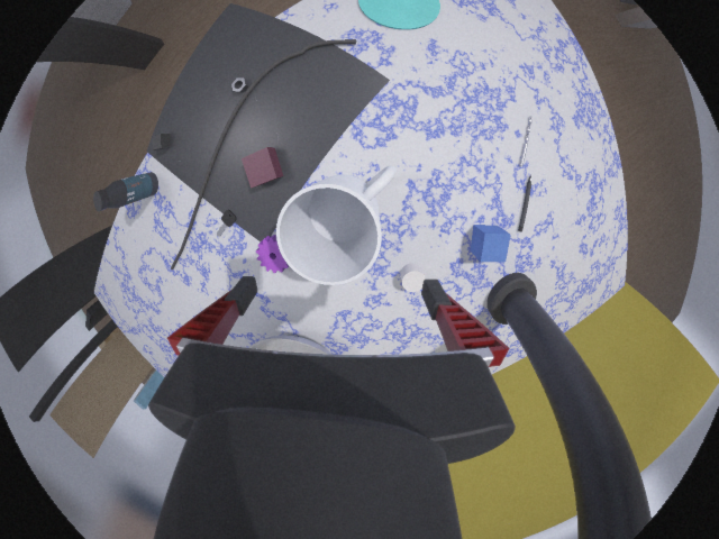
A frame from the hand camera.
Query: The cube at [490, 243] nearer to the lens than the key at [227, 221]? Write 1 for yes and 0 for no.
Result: 1
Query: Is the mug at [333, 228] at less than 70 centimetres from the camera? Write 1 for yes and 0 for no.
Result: 1
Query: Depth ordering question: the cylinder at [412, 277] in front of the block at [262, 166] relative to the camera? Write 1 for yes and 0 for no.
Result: 0
